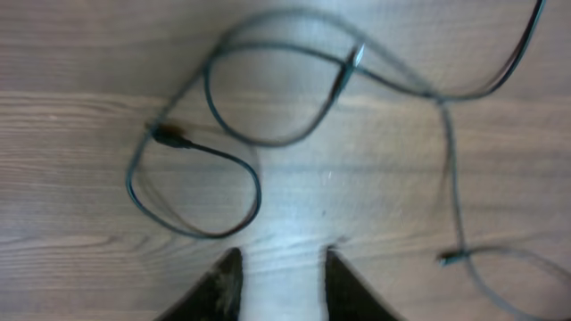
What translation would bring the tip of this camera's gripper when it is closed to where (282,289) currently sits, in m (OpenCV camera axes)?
(-0.005, 0.133, 0.280)

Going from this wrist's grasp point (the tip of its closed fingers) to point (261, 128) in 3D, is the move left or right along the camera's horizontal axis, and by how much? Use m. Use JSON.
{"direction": "left", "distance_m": 0.023}

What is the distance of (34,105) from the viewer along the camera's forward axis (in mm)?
266

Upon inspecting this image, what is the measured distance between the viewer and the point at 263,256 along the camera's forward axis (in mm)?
351

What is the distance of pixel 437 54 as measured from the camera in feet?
0.87

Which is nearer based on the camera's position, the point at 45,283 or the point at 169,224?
the point at 169,224

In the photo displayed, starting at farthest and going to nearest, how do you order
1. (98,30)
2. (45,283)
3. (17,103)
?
(45,283) > (17,103) > (98,30)

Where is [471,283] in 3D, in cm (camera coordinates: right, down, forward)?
(25.0, 16.5, 38.8)

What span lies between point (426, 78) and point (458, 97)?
0.04 m

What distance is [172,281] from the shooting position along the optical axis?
0.36 m

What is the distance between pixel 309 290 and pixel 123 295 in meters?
0.24

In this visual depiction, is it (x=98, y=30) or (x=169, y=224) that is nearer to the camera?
(x=98, y=30)

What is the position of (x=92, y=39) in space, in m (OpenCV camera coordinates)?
(-0.166, -0.104, 0.245)

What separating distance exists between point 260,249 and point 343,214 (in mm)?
107

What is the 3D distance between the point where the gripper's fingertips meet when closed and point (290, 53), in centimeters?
20.8

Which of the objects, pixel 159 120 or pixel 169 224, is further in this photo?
pixel 169 224

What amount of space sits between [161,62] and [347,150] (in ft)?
0.64

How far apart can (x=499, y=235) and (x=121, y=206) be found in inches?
17.63

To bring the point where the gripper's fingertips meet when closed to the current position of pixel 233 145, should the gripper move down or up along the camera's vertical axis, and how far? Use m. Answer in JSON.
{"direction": "up", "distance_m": 0.049}

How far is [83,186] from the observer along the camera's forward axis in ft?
0.99

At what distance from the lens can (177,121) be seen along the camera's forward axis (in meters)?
0.28

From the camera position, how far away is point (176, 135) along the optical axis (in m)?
0.28

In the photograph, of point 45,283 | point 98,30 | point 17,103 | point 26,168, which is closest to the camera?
point 98,30

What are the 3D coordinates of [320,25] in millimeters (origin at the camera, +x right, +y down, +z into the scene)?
(29, -118, 249)

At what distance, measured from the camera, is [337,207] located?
32.7 centimetres

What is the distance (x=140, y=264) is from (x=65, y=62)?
0.762 ft

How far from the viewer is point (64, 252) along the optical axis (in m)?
0.34
